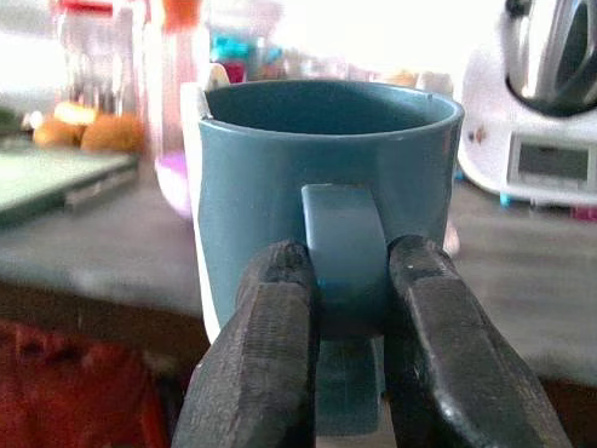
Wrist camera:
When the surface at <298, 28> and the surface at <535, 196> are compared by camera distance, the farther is the surface at <298, 28>.
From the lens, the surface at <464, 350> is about 0.062 meters away.
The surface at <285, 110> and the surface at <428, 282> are 0.115 meters apart.
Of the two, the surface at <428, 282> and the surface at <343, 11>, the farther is the surface at <343, 11>.
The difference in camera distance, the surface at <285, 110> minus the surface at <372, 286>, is 0.090 meters.
